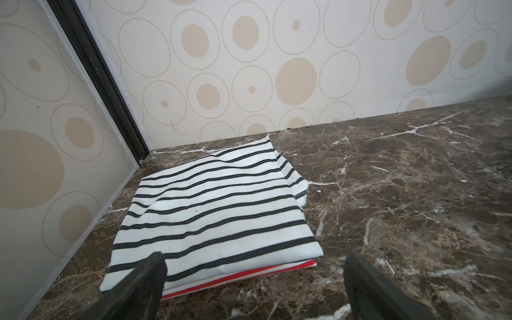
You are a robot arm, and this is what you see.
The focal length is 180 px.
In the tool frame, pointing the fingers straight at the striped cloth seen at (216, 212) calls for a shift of 0.041 metres left and 0.056 metres down.
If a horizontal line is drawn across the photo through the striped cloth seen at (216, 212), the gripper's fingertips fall below it.
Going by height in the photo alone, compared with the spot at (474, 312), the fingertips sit higher.
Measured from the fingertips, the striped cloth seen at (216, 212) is 0.122 metres away.
